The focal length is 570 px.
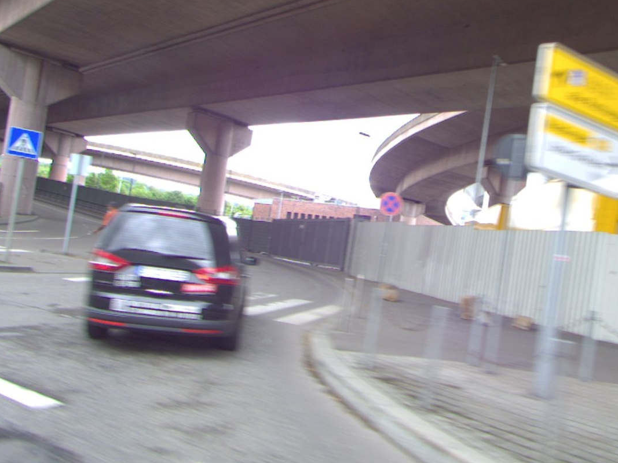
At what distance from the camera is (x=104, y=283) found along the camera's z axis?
21.6 feet

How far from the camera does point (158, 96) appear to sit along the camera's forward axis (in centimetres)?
5310

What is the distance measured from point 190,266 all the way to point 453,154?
155 ft

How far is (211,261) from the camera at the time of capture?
6811 mm

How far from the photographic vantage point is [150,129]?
6315 cm

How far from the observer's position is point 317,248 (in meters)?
31.4

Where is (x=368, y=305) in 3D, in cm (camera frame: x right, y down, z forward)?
(162, 191, 1531)

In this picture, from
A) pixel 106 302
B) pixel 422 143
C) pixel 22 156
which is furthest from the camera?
pixel 422 143

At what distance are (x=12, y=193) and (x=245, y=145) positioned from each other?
686 inches

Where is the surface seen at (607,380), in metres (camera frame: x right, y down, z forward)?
(4.21, 2.04, 7.51)

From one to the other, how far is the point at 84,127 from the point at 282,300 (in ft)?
210

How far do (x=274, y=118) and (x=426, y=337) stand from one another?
121ft

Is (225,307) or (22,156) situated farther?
(22,156)

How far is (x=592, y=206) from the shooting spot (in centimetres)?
1462

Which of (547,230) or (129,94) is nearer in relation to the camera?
(547,230)

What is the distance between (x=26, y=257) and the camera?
16.3 m

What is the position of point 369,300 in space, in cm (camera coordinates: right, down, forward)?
(174, 188, 1613)

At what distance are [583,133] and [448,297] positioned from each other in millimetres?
13316

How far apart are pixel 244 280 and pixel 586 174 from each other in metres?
4.30

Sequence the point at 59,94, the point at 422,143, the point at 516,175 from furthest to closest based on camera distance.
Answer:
1. the point at 422,143
2. the point at 59,94
3. the point at 516,175

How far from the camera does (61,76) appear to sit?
135 feet

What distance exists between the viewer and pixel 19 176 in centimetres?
3978
